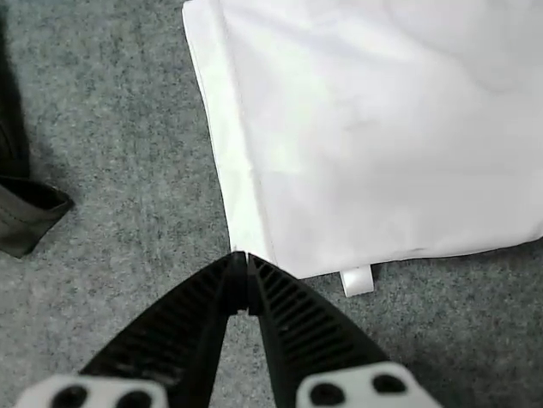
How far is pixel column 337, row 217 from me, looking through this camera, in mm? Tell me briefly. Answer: Pixel column 337, row 217 sits 196mm from the camera.
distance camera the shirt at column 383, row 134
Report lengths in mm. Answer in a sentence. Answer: The distance between the lens and the shirt at column 383, row 134 is 194mm.
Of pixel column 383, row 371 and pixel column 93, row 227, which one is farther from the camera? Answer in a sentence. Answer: Comparing pixel column 383, row 371 and pixel column 93, row 227, the more distant object is pixel column 93, row 227.
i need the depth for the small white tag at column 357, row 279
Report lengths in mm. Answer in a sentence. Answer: Measured from the camera, the small white tag at column 357, row 279 is 196mm away.
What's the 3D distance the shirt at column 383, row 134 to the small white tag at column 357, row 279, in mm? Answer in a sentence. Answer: As the crow flies, the shirt at column 383, row 134 to the small white tag at column 357, row 279 is 73mm.
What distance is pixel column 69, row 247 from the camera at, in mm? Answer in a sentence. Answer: The z-distance from the camera to pixel column 69, row 247 is 215mm.
